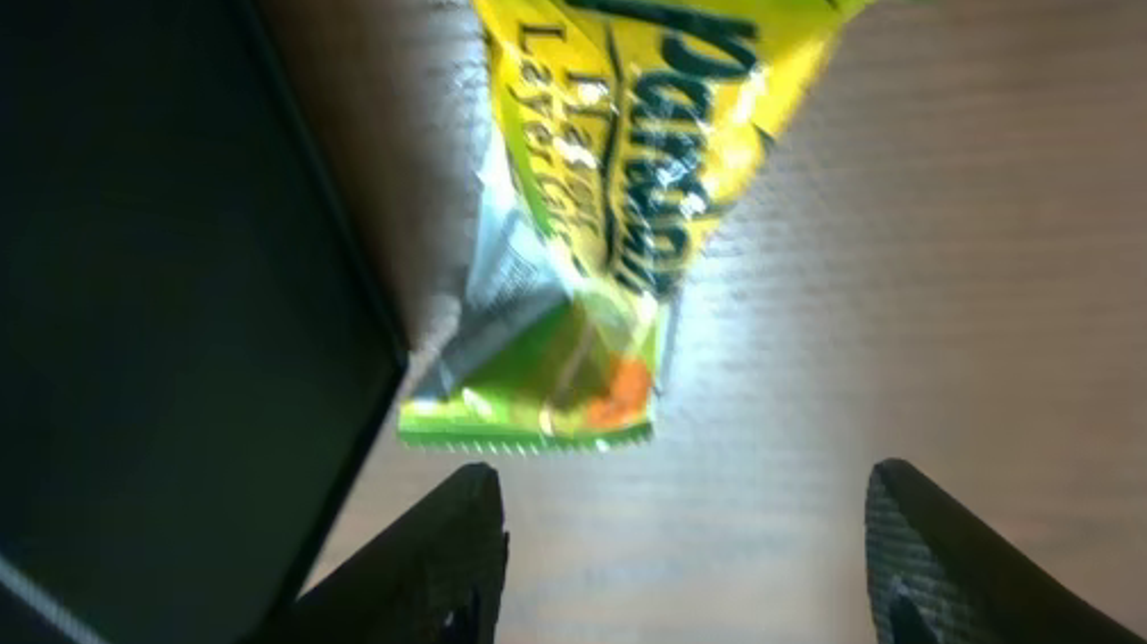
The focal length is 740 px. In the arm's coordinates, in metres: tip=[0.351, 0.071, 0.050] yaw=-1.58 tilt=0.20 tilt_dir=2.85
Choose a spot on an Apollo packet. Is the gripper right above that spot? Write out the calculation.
Apollo packet: at (661, 32)
Where the gripper would land: (695, 237)
Gap right in the picture ≈ -0.004 m
Gap up in the picture ≈ 0.055 m
Picture right, in the arm's axes = (cos(yaw), sin(yaw)) = (cos(-1.58), sin(-1.58)) = (-0.009, -1.000)
Picture up, in the arm's axes = (-sin(yaw), cos(yaw)) = (1.000, -0.009)
Move = gap right × picture right + gap up × picture up = -0.004 × (-0.009, -1.000) + 0.055 × (1.000, -0.009) = (0.055, 0.004) m
New position = tip + move = (0.351, 0.071) + (0.055, 0.004) = (0.406, 0.075) m
Distance to move = √(0.055² + 0.004²) = 0.055 m
Lined up (within 0.02 m)? 0.055 ≥ 0.02, so no
